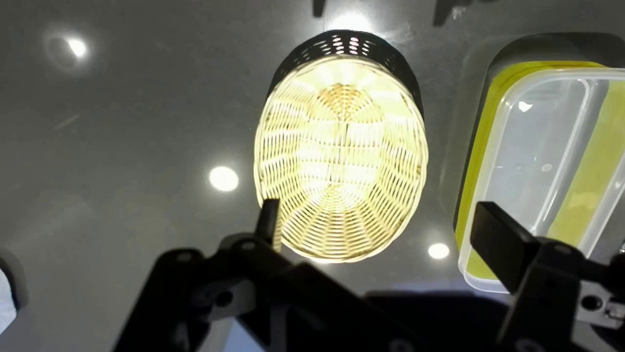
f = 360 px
Input: Ignore everything else; how wide is the pale woven bowl?
(A) 0.076 meters
(B) 0.162 meters
Output: B
Input: Along the viewing direction, how far away is the pale woven bowl?
(A) 0.769 meters
(B) 0.396 meters
Output: B
Input: Distance of the pale woven bowl at column 337, row 161 relative to the yellow box at column 541, row 171?
(A) 0.428 meters
(B) 0.301 meters
(C) 0.150 meters
(D) 0.212 meters
Output: D
